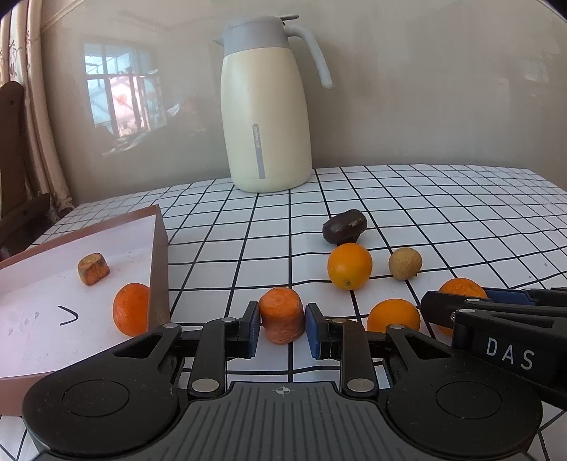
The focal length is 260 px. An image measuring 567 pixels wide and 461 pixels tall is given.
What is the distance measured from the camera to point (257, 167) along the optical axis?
35.5 cm

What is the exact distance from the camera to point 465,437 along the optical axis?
35mm

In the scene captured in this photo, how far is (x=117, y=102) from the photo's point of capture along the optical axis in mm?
422

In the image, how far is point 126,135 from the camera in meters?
0.461

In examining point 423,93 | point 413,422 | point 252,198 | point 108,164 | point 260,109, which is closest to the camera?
point 413,422

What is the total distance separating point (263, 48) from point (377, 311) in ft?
1.110

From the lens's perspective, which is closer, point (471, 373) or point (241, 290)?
point (471, 373)

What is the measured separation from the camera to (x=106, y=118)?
0.437 meters

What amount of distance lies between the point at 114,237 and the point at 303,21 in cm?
46.1

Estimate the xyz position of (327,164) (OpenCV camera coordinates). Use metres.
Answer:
(0.085, -0.154, 0.485)

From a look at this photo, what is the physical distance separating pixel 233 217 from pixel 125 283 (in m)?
0.154

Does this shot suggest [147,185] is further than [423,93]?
Yes

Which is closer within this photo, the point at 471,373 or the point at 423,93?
the point at 471,373

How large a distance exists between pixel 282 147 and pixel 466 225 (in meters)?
0.256

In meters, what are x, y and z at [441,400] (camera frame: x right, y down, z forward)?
(0.039, 0.038, 0.048)

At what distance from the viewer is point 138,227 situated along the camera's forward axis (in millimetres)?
264

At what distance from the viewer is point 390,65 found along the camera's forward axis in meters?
0.379

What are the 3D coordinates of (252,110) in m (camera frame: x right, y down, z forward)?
(-0.041, -0.179, 0.319)

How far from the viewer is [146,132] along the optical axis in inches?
18.07

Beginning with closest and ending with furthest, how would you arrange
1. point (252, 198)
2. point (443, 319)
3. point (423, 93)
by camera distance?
point (443, 319) < point (252, 198) < point (423, 93)

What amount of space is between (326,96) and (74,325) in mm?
495

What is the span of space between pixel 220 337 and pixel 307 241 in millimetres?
180

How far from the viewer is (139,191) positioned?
52.4 centimetres
